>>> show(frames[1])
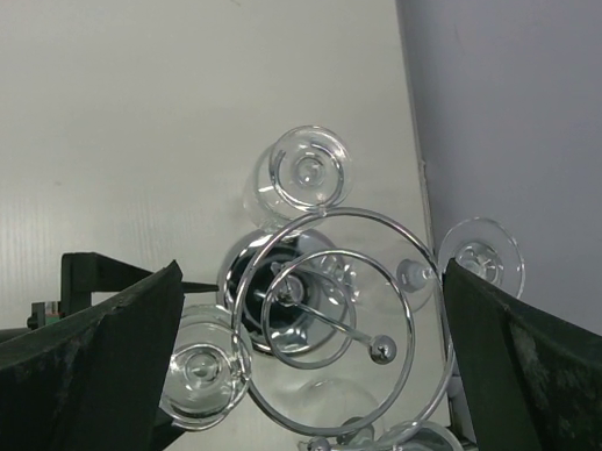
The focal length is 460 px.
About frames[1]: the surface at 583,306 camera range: 14.9 inches
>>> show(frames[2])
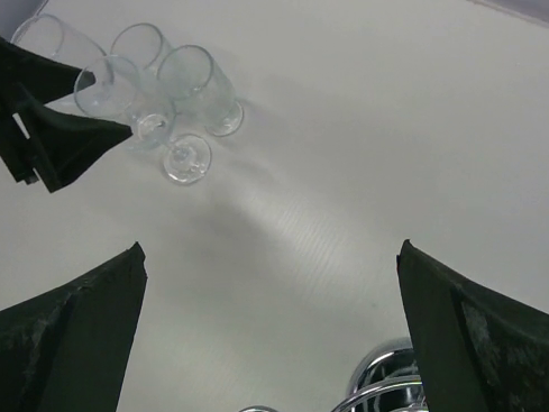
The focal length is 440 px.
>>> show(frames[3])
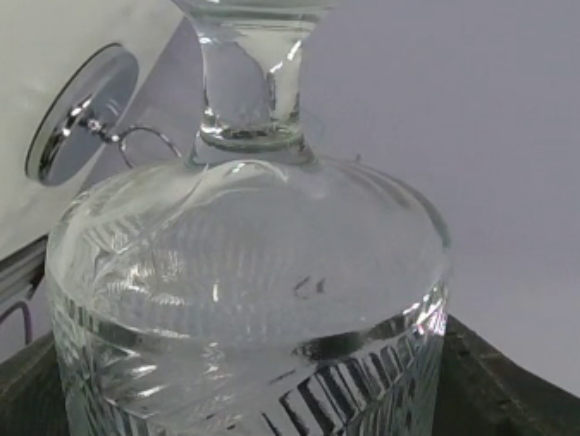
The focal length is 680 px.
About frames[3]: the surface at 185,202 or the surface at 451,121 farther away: the surface at 451,121
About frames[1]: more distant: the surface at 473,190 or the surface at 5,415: the surface at 473,190
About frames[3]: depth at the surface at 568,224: 32.3 inches
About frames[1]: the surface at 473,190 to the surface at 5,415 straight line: 19.9 inches
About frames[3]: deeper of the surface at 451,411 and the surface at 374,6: the surface at 374,6
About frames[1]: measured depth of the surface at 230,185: 20.3 inches
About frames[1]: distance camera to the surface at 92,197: 19.2 inches
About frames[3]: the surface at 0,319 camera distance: 34.1 inches
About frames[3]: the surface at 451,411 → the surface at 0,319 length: 33.9 inches
